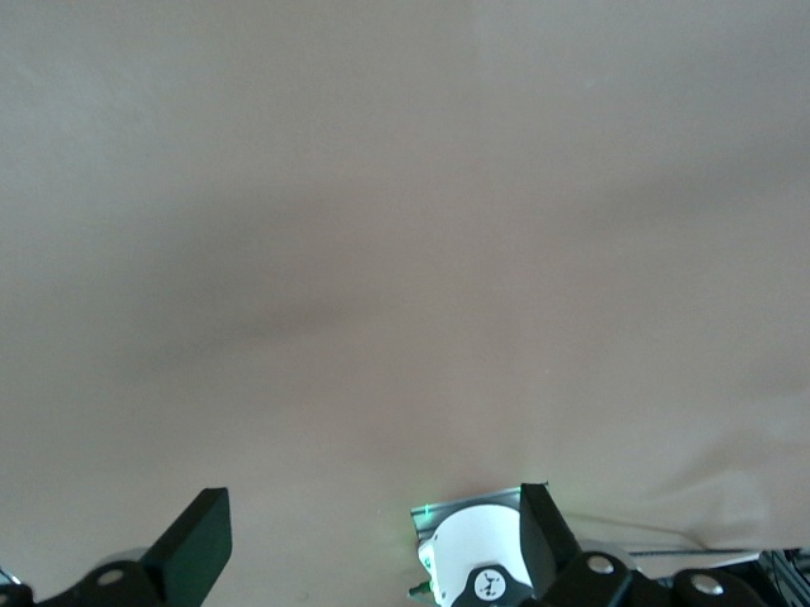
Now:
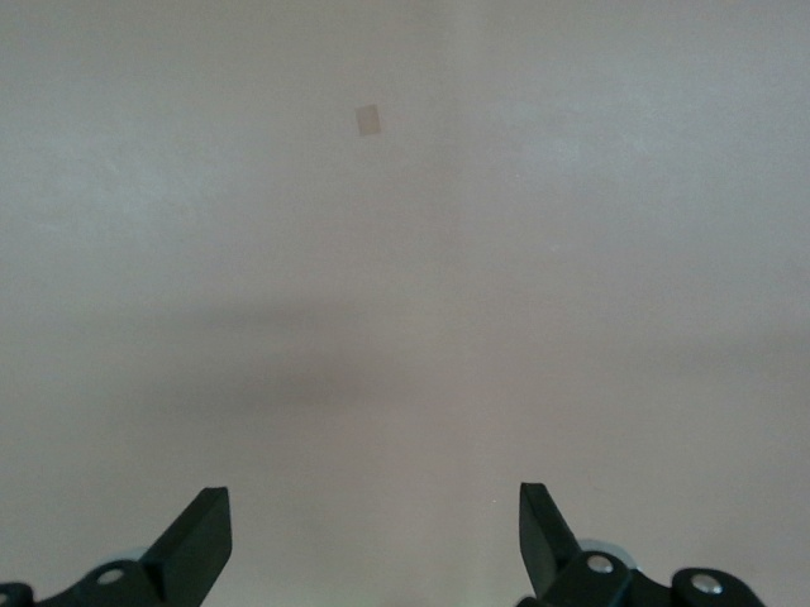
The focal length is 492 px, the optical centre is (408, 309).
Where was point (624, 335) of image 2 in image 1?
[675, 171]
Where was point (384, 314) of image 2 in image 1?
[405, 197]
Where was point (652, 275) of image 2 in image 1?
[705, 93]
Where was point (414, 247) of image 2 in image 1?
[427, 110]
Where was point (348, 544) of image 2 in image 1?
[407, 439]
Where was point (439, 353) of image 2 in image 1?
[473, 230]
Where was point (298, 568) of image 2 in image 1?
[361, 470]
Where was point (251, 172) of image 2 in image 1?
[210, 50]
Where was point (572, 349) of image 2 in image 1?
[618, 198]
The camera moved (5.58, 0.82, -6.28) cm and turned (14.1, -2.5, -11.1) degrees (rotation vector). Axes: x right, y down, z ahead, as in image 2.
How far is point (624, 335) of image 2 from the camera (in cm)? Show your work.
In image 1: (675, 171)
Lens distortion: small
Without the rotation = (675, 171) rotated by (-14.1, 2.5, 11.1) degrees = (706, 348)
Disparity in x = 706 - 624 = 82 px
Pixels from centre = 706 - 408 = 298 px
Depth = (focal length × move right - pixels from centre × move ahead) / disparity = (492 × 5.58 - 298 × (-6.28)) / 82 = (2745.36 - (-1871.44)) / 82 = 4616.8 / 82 = 56.3 cm
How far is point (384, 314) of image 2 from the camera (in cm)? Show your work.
In image 1: (405, 197)
Lens distortion: small
Without the rotation = (405, 197) rotated by (-14.1, 2.5, 11.1) degrees = (436, 323)
Disparity in x = 436 - 384 = 52 px
Pixels from centre = 436 - 408 = 28 px
Depth = (focal length × move right - pixels from centre × move ahead) / disparity = (492 × 5.58 - 28 × (-6.28)) / 52 = (2745.36 - (-175.84)) / 52 = 2921.2 / 52 = 56.2 cm
